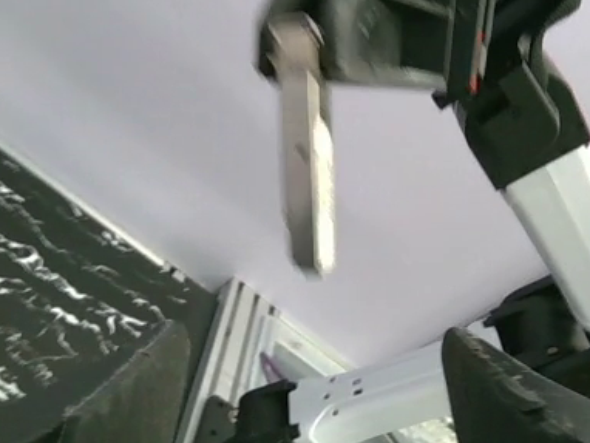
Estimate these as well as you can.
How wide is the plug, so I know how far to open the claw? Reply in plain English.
My estimate is 1.3 centimetres.
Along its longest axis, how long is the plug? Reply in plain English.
That's around 6.2 centimetres.
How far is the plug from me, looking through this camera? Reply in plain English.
Somewhere near 14.4 centimetres.
